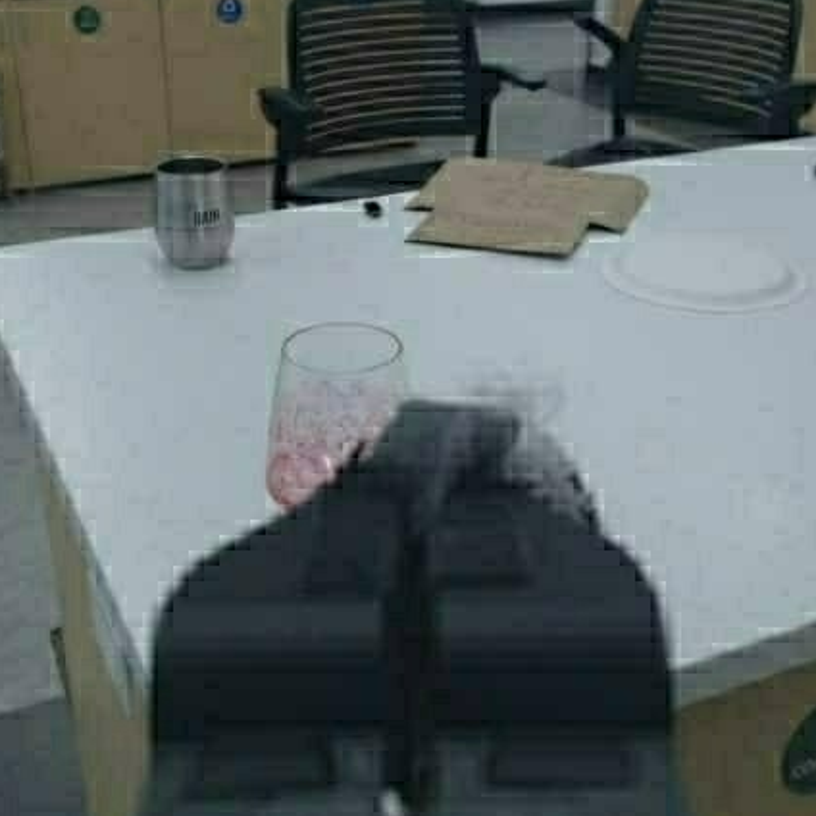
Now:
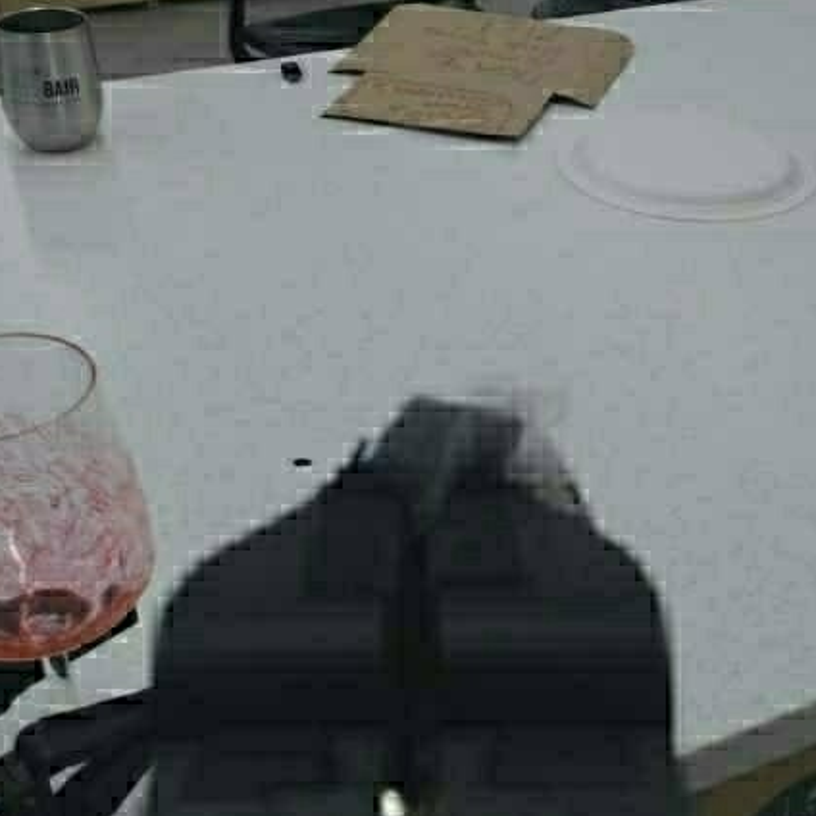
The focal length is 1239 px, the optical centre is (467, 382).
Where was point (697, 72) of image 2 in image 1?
[703, 206]
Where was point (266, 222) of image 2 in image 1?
[377, 317]
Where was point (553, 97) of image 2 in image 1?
[588, 225]
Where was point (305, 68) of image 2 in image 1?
[384, 206]
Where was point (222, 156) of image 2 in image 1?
[331, 271]
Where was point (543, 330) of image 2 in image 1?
[609, 387]
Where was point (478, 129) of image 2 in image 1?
[534, 249]
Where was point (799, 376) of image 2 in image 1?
[808, 415]
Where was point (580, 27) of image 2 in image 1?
[602, 173]
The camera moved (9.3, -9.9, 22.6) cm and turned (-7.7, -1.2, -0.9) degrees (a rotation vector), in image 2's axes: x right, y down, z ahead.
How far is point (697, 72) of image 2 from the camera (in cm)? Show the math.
In image 1: (703, 206)
Lens distortion: small
Without the rotation = (703, 206) rotated by (7.7, 1.2, 0.9) degrees = (741, 35)
Disparity in x = 741 - 697 = 44 px
Pixels from centre = 741 - 467 = 274 px
Depth = (focal length * move right - pixels from centre * move ahead) / disparity = (1239 * 9.3 - 274 * 22.6) / 44 = (11522.7 - 6192.4) / 44 = 5330.3 / 44 = 121.1 cm
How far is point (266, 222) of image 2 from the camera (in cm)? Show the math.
In image 1: (377, 317)
Lens distortion: small
Without the rotation = (377, 317) rotated by (7.7, 1.2, 0.9) degrees = (404, 147)
Disparity in x = 404 - 266 = 138 px
Pixels from centre = 404 - 467 = -63 px
Depth = (focal length * move right - pixels from centre * move ahead) / disparity = (1239 * 9.3 - (-63) * 22.6) / 138 = (11522.7 - (-1423.8)) / 138 = 12946.5 / 138 = 93.8 cm
